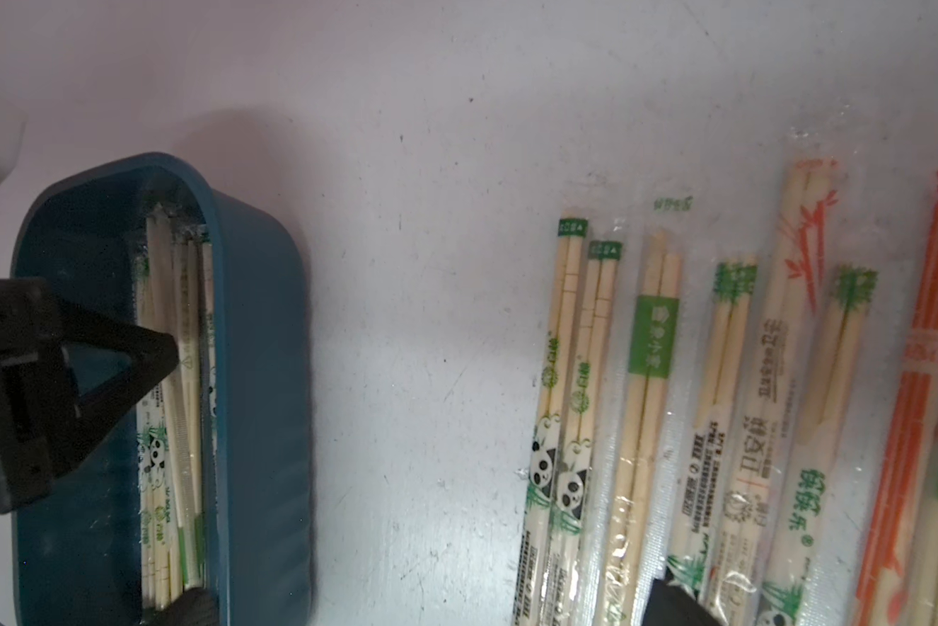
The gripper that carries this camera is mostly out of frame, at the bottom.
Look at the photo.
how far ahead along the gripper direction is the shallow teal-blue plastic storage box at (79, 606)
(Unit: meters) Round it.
around 0.12 meters
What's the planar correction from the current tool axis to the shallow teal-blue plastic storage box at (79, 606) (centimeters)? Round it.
left: 21 centimeters and down: 16 centimeters
